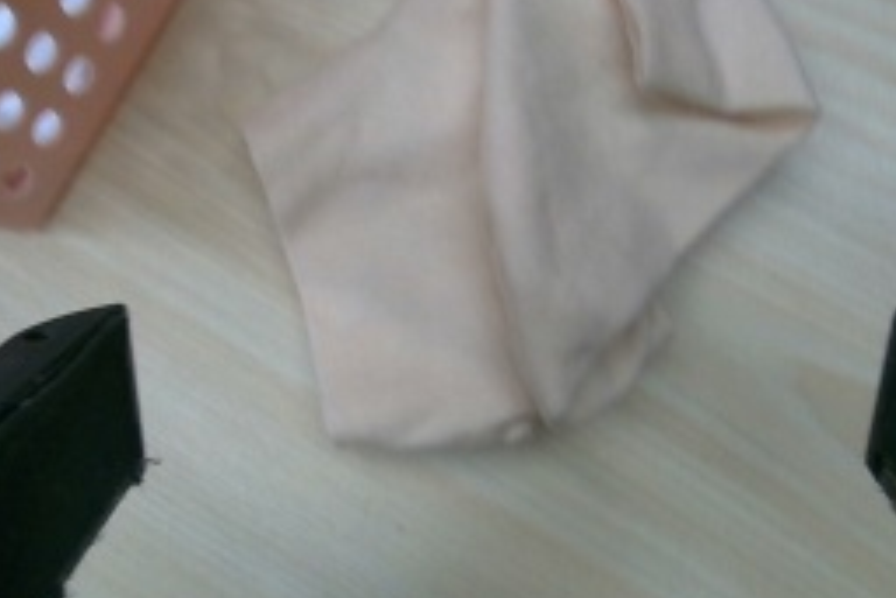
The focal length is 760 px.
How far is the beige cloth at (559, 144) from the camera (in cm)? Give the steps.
Physical size ≈ 13.6 cm
Edge pixels: (280, 233), (794, 70)
Apparent size = sqrt((794 - 280)^2 + (233 - 70)^2) = 539 px
Distance = focal length * physical size / apparent size = 760 * 13.6 / 539 = 19.2 cm
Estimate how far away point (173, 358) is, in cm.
20.2
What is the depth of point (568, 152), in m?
0.193
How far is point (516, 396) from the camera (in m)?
0.192
